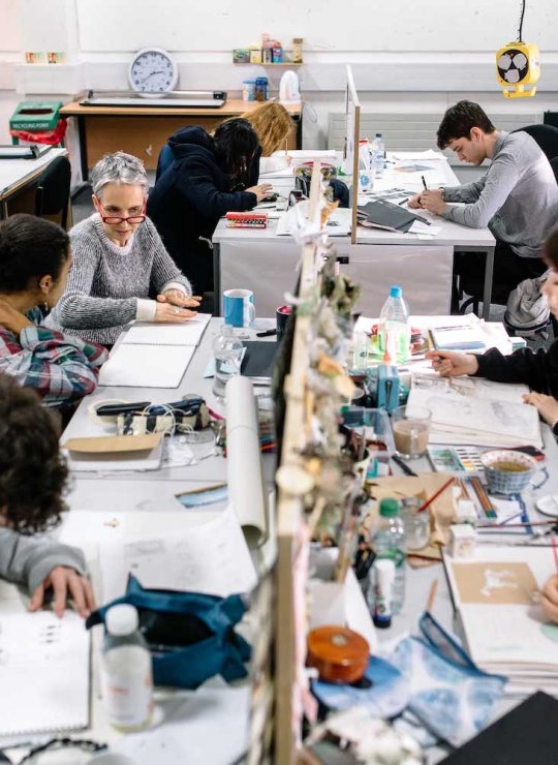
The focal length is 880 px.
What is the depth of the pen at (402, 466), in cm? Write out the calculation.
Edge pixels: (392, 455), (413, 476)
Physical span across the view ≈ 6.6 cm
Apparent span = √((413 - 392)² + (476 - 455)²) = 30 px
Distance from the camera = focal length × physical span / apparent span = 880 × 6.6 / 30 = 193.6 cm
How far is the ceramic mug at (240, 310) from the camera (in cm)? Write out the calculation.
Edge pixels: (238, 289), (238, 328)
Physical span across the view ≈ 12.0 cm
Apparent span = 328 - 289 = 39 px
Distance from the camera = focal length × physical span / apparent span = 880 × 12.0 / 39 = 270.8 cm
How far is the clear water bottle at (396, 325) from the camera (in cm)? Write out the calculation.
Edge pixels: (394, 285), (394, 364)
Physical span across the view ≈ 22.5 cm
Apparent span = 364 - 285 = 79 px
Distance from the camera = focal length × physical span / apparent span = 880 × 22.5 / 79 = 250.6 cm
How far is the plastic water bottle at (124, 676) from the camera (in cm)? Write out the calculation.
Edge pixels: (124, 604), (129, 732)
Physical span across the view ≈ 17.9 cm
Apparent span = √((129 - 124)² + (732 - 604)²) = 128 px
Distance from the camera = focal length × physical span / apparent span = 880 × 17.9 / 128 = 123.1 cm
